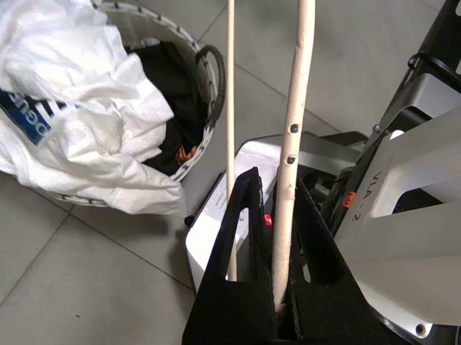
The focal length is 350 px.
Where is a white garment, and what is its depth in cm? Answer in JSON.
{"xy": [35, 90], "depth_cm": 47.9}
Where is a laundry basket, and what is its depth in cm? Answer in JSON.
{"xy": [142, 25], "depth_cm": 65.6}
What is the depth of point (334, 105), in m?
1.094
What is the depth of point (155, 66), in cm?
63.2
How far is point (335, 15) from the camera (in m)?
1.154
